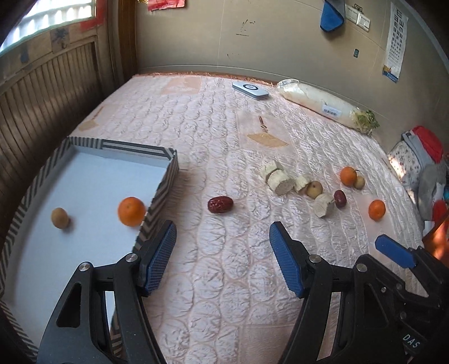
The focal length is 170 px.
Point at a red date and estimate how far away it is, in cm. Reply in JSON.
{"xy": [219, 204], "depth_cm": 18.9}
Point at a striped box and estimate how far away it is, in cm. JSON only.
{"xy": [165, 181], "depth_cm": 18.1}
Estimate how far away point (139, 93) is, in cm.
38.7
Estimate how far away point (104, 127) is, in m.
0.284
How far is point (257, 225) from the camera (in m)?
0.192
